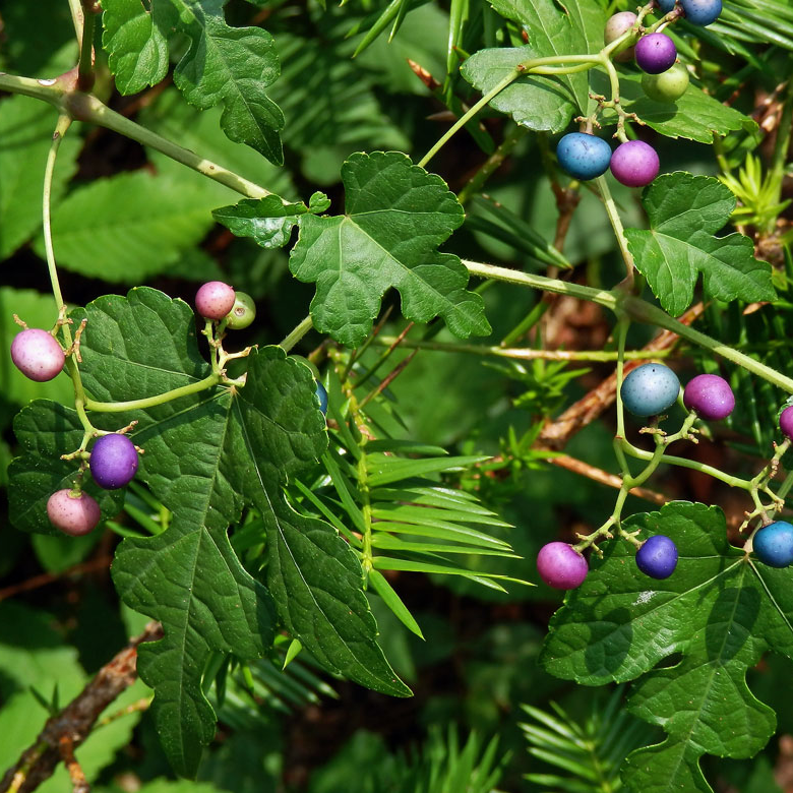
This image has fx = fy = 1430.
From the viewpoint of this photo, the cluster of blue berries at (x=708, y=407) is 19 centimeters away.
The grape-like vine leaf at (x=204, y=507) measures 5 centimeters across.
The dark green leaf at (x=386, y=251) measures 2 centimeters across.
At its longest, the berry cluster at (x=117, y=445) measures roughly 4 centimeters.
